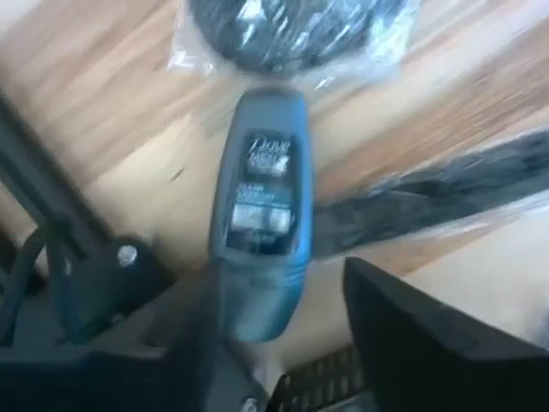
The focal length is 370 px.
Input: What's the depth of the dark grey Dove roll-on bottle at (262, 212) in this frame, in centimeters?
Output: 15.3 centimeters.
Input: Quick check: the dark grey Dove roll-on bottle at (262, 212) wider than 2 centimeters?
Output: Yes.
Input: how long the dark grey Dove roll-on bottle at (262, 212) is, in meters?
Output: 0.114 meters.
